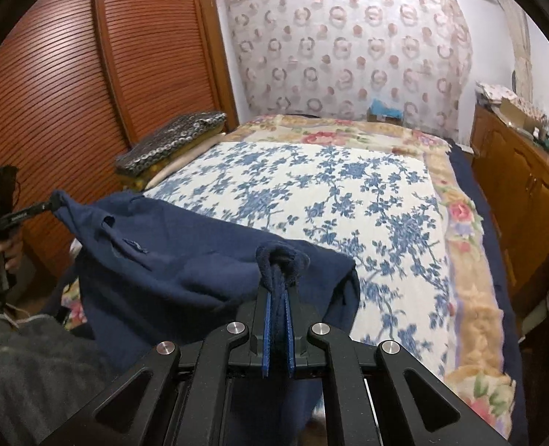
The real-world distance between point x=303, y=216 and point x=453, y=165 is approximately one thousand sixty-three millimetres.
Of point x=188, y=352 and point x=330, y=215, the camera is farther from point x=330, y=215.
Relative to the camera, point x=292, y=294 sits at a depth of ninety-seven millimetres.
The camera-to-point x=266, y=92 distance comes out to two thousand seventy-one millimetres.
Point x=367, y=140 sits one thousand one hundred nineteen millimetres from the camera.
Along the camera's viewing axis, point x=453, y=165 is eight hundred fifty-nine millimetres out.
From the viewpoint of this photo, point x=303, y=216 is three hundred fourteen millimetres away.
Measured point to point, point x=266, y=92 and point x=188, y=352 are two thousand four hundred forty-three millimetres apart.
